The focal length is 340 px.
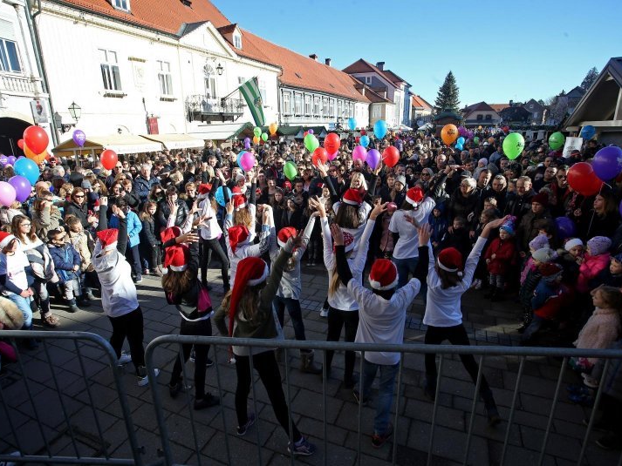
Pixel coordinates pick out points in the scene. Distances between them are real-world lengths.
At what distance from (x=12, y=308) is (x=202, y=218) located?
10.1 ft

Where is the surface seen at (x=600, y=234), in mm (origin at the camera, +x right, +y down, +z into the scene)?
(4540, 25, 5323)

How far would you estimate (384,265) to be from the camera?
2901 mm

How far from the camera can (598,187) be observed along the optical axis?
533 centimetres

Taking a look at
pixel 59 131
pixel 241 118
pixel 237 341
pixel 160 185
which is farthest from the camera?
pixel 241 118

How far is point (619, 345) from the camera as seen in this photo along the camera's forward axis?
3158mm

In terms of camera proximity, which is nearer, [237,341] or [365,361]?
[237,341]

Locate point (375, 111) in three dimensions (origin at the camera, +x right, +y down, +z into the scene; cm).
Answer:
(1083, -2037, 5672)

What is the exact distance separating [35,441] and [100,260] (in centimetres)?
179

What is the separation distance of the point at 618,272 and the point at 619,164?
7.58ft

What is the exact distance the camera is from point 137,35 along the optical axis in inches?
726

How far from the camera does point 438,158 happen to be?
10063 millimetres

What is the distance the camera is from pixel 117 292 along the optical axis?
3748mm

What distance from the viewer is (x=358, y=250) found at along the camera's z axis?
12.9 ft

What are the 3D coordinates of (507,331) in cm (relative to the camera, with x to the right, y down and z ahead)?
(286, 143, 494)

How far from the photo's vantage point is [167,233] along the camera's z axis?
14.3 feet

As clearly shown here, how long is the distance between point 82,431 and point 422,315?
4.51 metres

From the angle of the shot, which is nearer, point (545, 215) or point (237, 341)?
point (237, 341)

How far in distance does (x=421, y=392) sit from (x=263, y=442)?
68.4 inches

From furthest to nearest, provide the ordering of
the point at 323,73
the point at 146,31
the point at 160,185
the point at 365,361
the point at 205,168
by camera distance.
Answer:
the point at 323,73
the point at 146,31
the point at 205,168
the point at 160,185
the point at 365,361

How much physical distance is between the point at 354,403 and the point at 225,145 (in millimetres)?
24374

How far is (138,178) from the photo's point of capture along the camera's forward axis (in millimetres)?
8619
